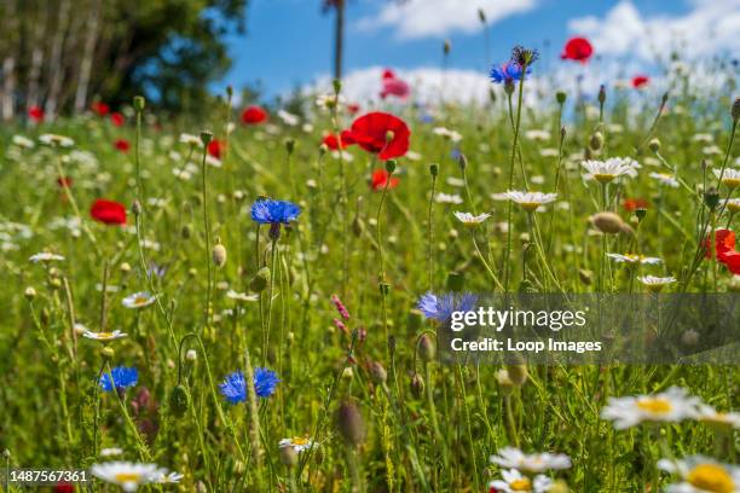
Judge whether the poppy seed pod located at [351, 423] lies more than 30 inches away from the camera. no
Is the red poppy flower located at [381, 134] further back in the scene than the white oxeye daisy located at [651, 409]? yes
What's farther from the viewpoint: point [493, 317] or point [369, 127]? point [369, 127]
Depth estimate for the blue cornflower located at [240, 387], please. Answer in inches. around 26.8 inches
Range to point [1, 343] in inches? around 43.4 inches
